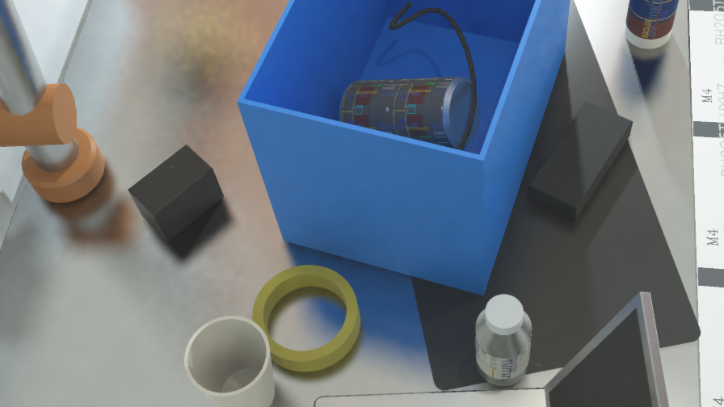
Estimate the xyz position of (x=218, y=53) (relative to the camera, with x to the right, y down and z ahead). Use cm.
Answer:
(-15.8, -16.5, 111.4)

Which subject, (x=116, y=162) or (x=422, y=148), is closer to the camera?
(x=422, y=148)

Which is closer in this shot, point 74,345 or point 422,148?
point 422,148

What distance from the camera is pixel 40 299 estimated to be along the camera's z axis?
973mm

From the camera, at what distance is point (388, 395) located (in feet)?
2.865

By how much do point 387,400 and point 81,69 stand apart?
0.525 meters

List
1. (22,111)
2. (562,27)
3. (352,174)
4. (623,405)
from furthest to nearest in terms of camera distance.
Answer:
1. (562,27)
2. (22,111)
3. (352,174)
4. (623,405)

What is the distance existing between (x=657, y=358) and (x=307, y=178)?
325 mm

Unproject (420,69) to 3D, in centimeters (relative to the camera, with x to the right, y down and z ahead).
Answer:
(6.2, -14.2, 106.9)

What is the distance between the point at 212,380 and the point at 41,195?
0.292 metres

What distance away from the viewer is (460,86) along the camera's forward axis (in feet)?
3.003

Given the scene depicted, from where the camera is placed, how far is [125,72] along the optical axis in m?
1.114

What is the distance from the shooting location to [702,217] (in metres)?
1.644

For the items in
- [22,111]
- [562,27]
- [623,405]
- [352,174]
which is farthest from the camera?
[562,27]

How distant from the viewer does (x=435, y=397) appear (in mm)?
868

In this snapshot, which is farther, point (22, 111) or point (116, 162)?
point (116, 162)

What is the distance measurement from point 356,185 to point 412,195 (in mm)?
49

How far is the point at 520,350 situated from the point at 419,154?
187mm

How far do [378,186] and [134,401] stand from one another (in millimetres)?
301

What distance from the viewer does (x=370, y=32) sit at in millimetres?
1065

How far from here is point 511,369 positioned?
33.40 inches

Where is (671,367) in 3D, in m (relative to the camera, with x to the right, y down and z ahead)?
(0.267, 0.141, 0.873)

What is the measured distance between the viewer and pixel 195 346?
84.5cm
